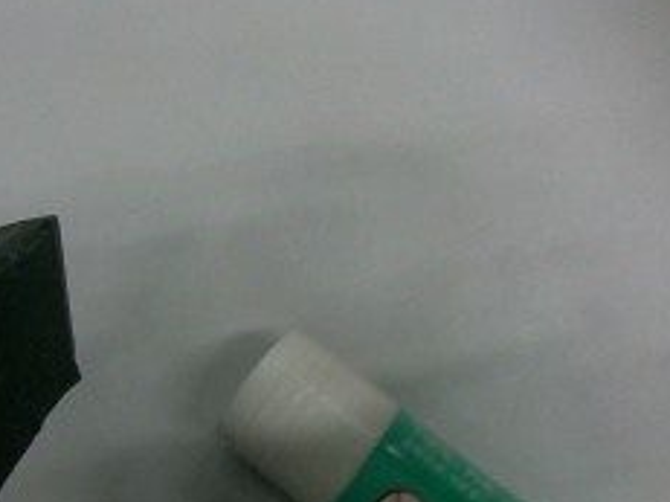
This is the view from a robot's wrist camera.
The white cap at column 308, row 416 is roughly 3 cm across.
Along the camera's viewing axis, the green glue stick is 11 cm out.
